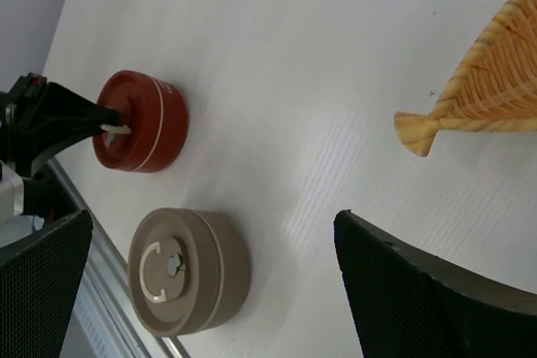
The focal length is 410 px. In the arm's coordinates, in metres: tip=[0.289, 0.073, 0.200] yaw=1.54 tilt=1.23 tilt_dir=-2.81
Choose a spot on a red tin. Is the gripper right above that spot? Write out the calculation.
Red tin: pixel (142, 121)
Going straight down, the gripper lands at: (402, 232)
Error right in the image ≈ -0.245 m
Error up in the image ≈ 0.122 m
Image right, in the arm's axes = (cos(yaw), sin(yaw)) = (cos(1.54), sin(1.54)) = (0.031, 1.000)
Image up, in the arm's axes = (-sin(yaw), cos(yaw)) = (-1.000, 0.031)
Move = error right × image right + error up × image up = -0.245 × (0.031, 1.000) + 0.122 × (-1.000, 0.031) = (-0.130, -0.241) m
New position = tip + move = (0.289, 0.073) + (-0.130, -0.241) = (0.159, -0.168) m
Distance to move = √((-0.130)² + (-0.241)²) = 0.274 m
Lined up (within 0.02 m)? 0.274 ≥ 0.02, so no
